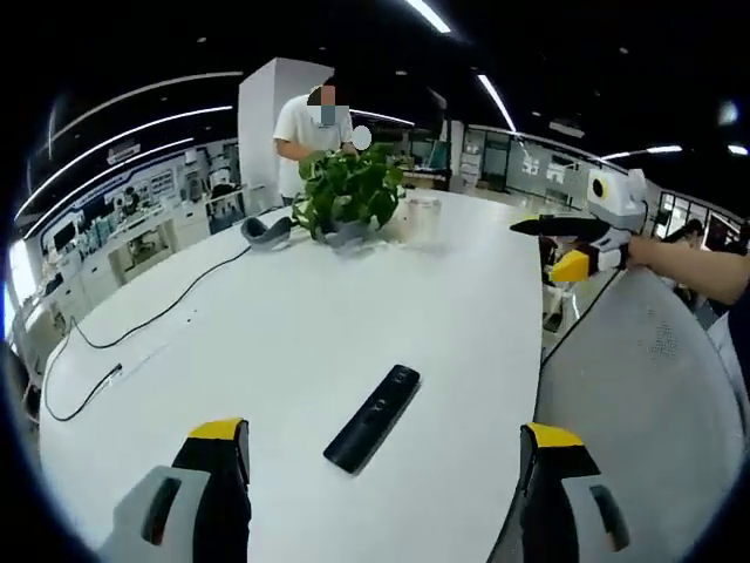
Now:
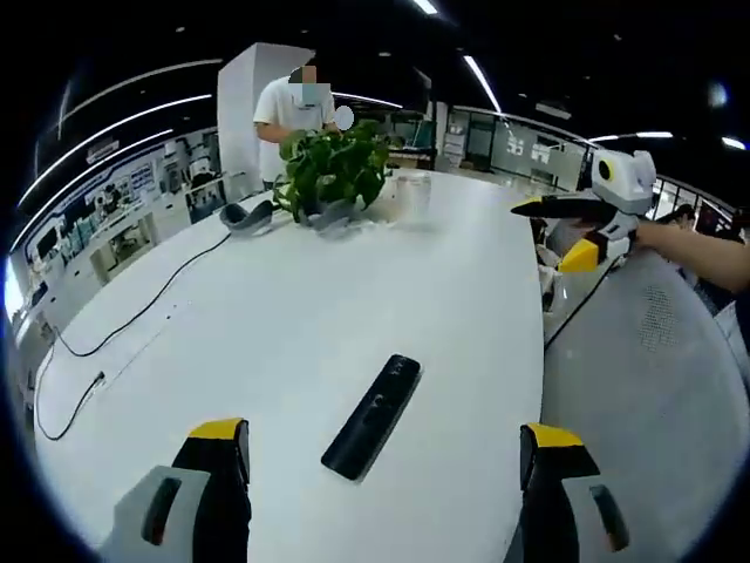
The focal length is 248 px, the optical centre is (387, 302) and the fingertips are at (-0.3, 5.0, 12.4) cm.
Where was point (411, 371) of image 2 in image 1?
[412, 380]
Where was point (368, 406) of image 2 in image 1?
[369, 409]
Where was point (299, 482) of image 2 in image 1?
[302, 474]
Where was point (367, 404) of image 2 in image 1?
[369, 407]
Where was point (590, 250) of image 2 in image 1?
[580, 260]
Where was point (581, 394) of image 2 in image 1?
[575, 405]
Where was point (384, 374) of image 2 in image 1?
[387, 382]
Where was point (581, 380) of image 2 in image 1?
[576, 391]
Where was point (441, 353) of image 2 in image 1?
[441, 365]
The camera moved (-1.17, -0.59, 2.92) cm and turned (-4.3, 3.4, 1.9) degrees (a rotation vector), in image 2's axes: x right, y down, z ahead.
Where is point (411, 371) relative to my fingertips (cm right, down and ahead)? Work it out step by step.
Match in image 1: (412, 380)
Lens distortion: too large to triangulate
Depth by eye ≈ 27.0 cm
Right of the camera ≈ 2.7 cm
Down from the camera ≈ 7.7 cm
Offset = (right, down, depth) - fingertips = (2.7, 7.7, 27.0) - (-0.3, 5.0, 12.4) = (3.0, 2.7, 14.6) cm
Between the fingers? no
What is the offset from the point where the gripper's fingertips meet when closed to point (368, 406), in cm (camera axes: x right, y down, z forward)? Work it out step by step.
Match in image 1: (369, 409)
Lens distortion: small
Corrected for the turn = (369, 409) rotated by (4.3, -3.4, -1.9) degrees = (358, 389)
Parallax in y = 389 - 406 = -17 px
Pixels from centre = 389 - 302 = 87 px
Depth = (focal length × move down - pixels from centre × move ahead) / parallax = (248 × (-0.59) - 87 × 2.92) / (-17) = (-146.32 - 254.04) / (-17) = -400.36 / (-17) = 23.6 cm
Right of the camera ≈ -2.0 cm
Down from the camera ≈ 10.5 cm
Offset = (right, down, depth) - fingertips = (-2.0, 10.5, 23.6) - (-0.3, 5.0, 12.4) = (-1.7, 5.5, 11.2) cm
Between the fingers? no
